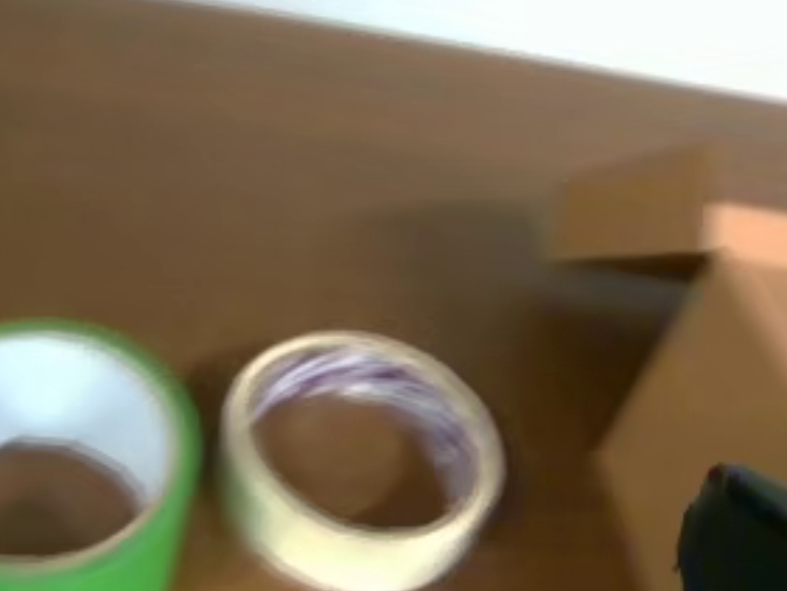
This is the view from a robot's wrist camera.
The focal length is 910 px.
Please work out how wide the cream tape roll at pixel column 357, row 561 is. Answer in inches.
3.4 in.

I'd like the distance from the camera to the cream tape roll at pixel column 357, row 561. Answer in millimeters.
269 mm.

